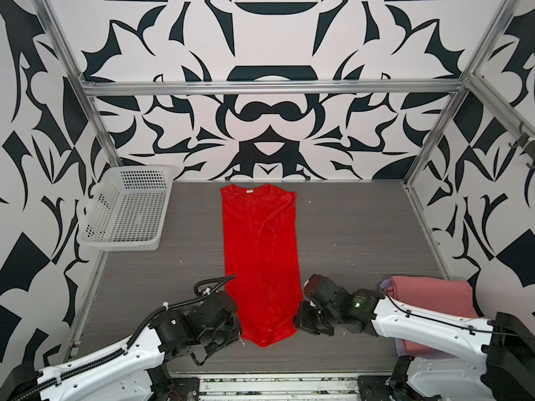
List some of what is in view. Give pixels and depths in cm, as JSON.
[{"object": "white plastic basket", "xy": [127, 208], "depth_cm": 114.3}]
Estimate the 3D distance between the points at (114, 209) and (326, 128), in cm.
85.0
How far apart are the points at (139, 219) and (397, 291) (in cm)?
89.7
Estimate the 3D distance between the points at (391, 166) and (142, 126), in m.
0.99
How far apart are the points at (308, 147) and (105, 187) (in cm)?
78.0
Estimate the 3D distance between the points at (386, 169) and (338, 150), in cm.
22.8
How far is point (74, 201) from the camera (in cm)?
94.8
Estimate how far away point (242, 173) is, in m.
1.27
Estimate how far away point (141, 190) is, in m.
1.19
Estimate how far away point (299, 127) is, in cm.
109.6
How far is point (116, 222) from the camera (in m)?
1.11
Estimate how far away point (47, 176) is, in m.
0.82
